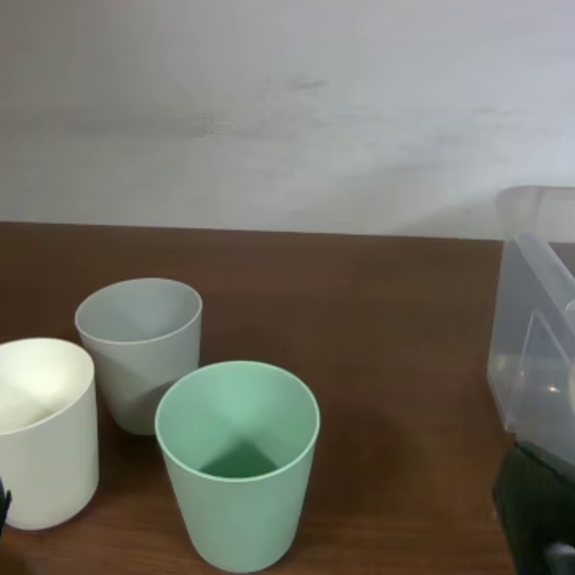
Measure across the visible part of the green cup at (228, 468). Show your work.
Actual span: about 6.9 cm
Edge pixels: (173, 486), (313, 443)
Apparent span = sqrt((313 - 173)^2 + (486 - 443)^2) = 146 px
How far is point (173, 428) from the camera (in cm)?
25.7
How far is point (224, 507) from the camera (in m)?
0.223
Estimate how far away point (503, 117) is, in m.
0.544
